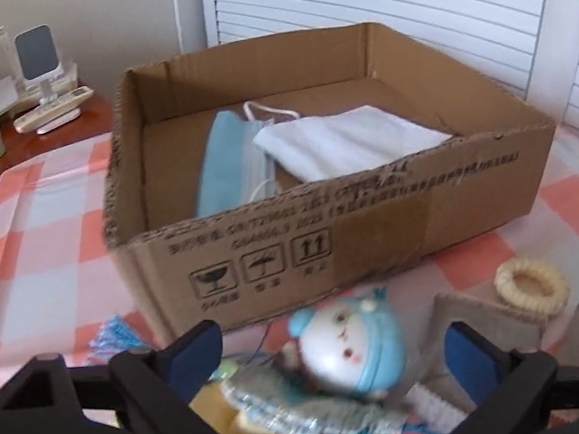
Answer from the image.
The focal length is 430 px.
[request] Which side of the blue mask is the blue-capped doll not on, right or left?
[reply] Left
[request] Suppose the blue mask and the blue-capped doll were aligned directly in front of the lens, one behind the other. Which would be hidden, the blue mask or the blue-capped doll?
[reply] The blue mask
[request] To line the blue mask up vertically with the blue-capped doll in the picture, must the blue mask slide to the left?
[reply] No
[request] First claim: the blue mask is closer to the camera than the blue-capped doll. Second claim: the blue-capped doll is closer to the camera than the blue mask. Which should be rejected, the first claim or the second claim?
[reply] The first claim
